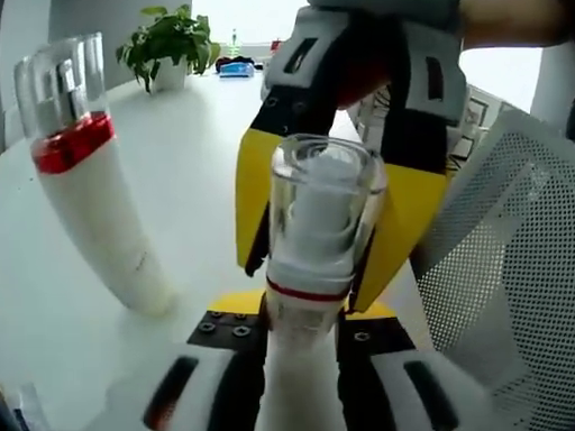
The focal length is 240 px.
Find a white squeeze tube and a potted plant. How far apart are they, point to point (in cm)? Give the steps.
White squeeze tube: pixel (317, 189), depth ≈ 5.7 cm
Potted plant: pixel (170, 46), depth ≈ 57.4 cm
Gap across the image ≈ 62.5 cm
Depth gap = 57.4 − 5.7 = 51.7 cm
Distance = √(gap across the image² + depth gap²) = √(62.5² + 51.7²) = 81.1 cm
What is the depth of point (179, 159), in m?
0.299
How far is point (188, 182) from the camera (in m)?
0.257
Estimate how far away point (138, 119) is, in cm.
43.9
